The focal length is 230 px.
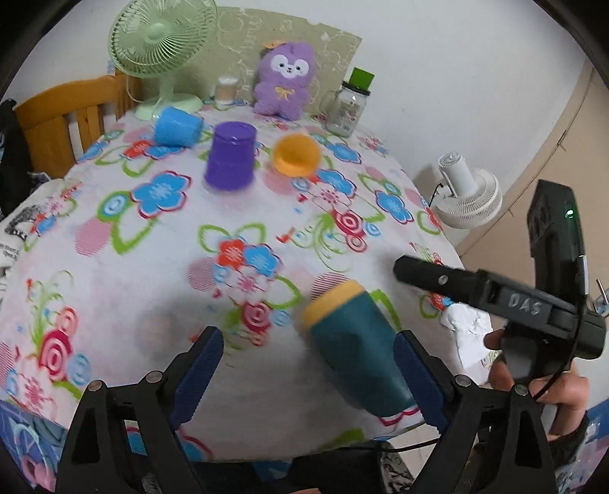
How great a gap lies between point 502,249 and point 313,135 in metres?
1.136

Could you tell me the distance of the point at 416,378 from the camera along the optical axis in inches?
3.28

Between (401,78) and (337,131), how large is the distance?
1.038 feet

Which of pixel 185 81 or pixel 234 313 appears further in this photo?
pixel 185 81

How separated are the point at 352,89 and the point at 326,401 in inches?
22.95

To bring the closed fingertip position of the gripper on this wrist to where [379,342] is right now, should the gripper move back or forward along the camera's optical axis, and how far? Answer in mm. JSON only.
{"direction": "forward", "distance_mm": 30}

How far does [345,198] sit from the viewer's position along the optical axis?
0.354m

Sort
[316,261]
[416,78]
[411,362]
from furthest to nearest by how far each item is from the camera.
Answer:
[416,78] > [316,261] > [411,362]

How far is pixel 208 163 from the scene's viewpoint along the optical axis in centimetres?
25.6

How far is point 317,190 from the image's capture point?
1.124ft

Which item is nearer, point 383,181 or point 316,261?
point 316,261

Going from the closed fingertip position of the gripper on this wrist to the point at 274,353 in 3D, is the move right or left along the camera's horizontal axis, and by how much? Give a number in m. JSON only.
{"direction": "left", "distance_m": 0.027}

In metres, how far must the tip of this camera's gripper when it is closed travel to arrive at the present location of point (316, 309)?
0.043

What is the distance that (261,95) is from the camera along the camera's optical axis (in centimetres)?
44.2

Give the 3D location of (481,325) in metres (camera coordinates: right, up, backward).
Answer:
(0.271, -0.094, -0.280)

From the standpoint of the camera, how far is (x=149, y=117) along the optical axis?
34.9 centimetres

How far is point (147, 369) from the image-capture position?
14.4cm

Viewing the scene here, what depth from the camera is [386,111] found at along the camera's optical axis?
0.597 m

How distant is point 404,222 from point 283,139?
23.7 cm

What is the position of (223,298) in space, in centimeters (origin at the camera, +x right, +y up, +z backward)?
(-7.6, -3.1, -20.4)

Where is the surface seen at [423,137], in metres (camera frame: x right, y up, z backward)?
(0.426, 0.463, -0.682)

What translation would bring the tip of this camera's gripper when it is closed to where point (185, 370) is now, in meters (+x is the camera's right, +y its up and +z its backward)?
(-0.046, -0.005, 0.057)

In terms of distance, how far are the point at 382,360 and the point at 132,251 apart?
25.6cm

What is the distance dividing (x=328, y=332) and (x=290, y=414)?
77 millimetres

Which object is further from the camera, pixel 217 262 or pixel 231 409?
pixel 217 262

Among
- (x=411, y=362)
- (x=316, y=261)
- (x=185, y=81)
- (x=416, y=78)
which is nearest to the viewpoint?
(x=411, y=362)

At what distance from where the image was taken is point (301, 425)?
0.518 ft
